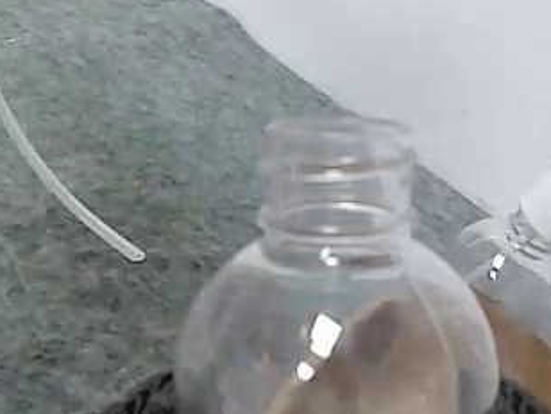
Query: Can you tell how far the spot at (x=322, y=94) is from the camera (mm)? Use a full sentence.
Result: The distance from the camera to the spot at (x=322, y=94) is 493 millimetres.
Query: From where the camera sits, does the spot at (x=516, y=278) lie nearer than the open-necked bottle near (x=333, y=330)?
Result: no
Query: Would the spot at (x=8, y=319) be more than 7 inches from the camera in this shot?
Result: yes
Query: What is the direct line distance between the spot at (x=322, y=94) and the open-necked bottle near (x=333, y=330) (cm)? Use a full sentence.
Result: The open-necked bottle near (x=333, y=330) lies at a distance from the spot at (x=322, y=94) of about 38.9 centimetres.
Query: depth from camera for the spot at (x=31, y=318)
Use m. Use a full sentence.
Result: The spot at (x=31, y=318) lies at roughly 0.291 metres from the camera.
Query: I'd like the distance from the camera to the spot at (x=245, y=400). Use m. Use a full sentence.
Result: Looking through the camera, the spot at (x=245, y=400) is about 0.116 metres away.
